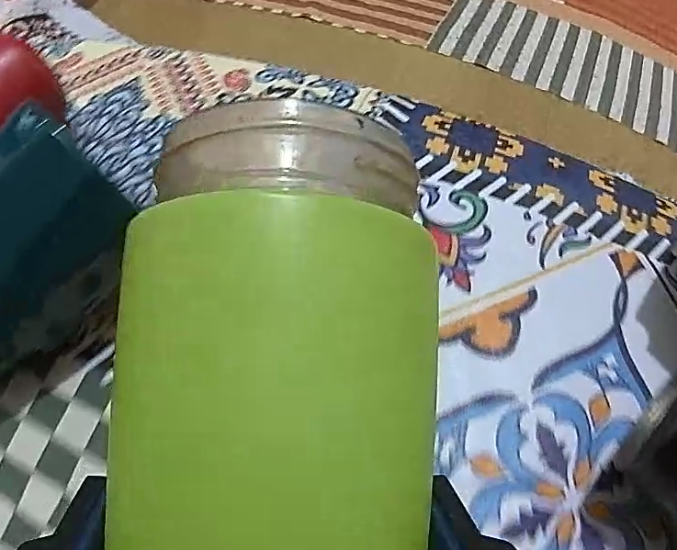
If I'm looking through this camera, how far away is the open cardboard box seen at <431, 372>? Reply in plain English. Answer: I can't answer that: there isn't an open cardboard box in the photo.
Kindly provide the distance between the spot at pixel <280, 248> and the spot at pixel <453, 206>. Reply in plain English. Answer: 0.138 metres or so.
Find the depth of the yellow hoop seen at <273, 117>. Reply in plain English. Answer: I don't see any yellow hoop in this image.
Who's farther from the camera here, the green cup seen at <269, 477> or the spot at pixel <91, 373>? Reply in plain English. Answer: The spot at pixel <91, 373>.
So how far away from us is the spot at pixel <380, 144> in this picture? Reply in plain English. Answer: Around 0.101 metres.
